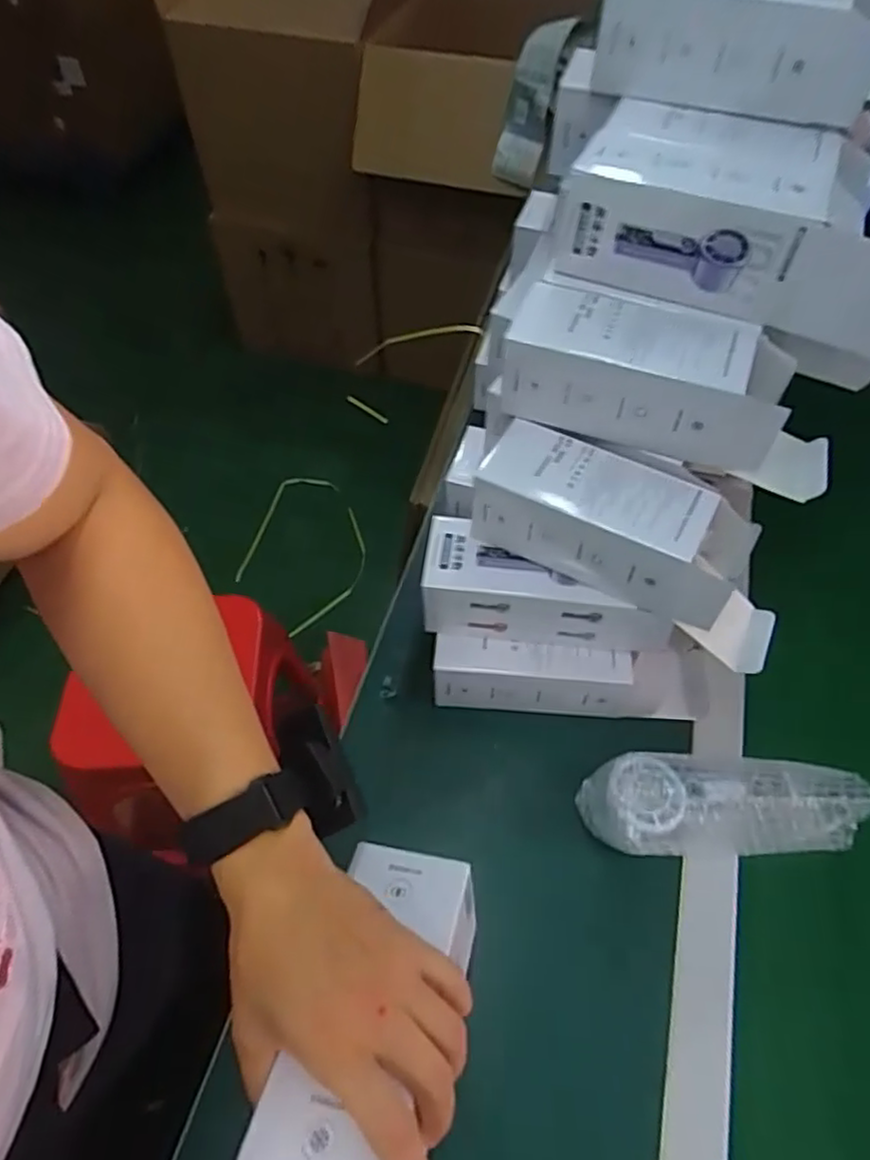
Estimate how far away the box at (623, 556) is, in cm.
51.3
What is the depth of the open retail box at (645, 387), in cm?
49.8
